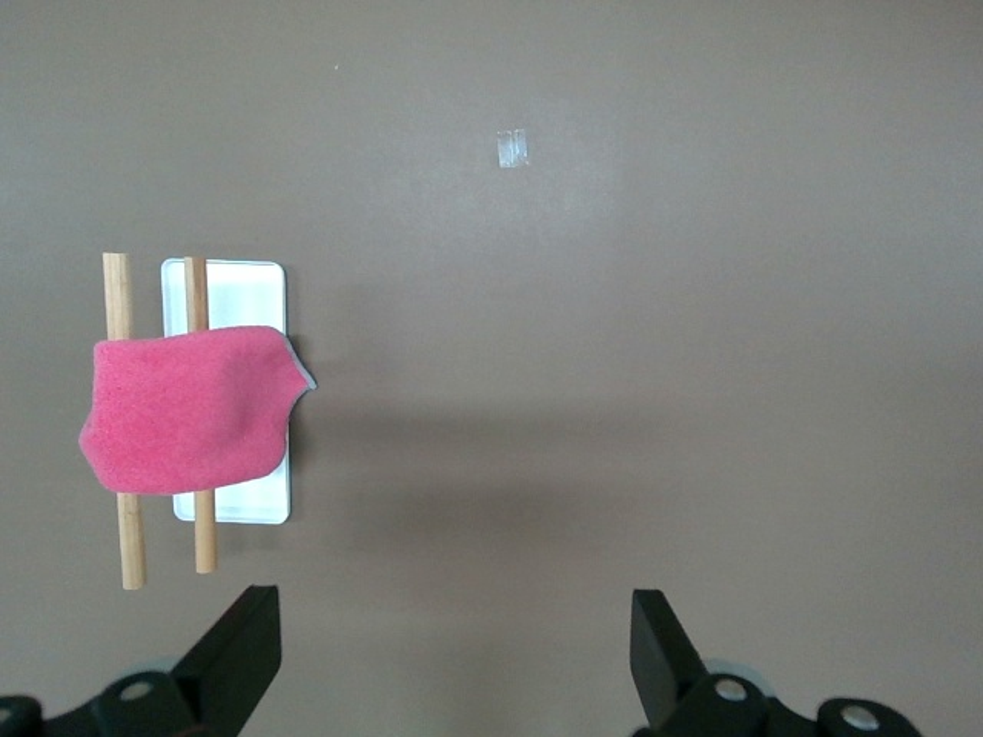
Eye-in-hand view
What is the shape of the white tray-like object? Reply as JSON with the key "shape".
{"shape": "rectangle with rounded corners"}
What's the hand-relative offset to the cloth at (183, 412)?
Left: 209 millimeters / up: 14 millimeters / forward: 251 millimeters
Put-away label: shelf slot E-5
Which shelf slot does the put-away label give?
The label gives shelf slot E-5.
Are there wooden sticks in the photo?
Yes, there are wooden sticks on the left side.
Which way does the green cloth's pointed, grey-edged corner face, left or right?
Right, but the cloth is pink.
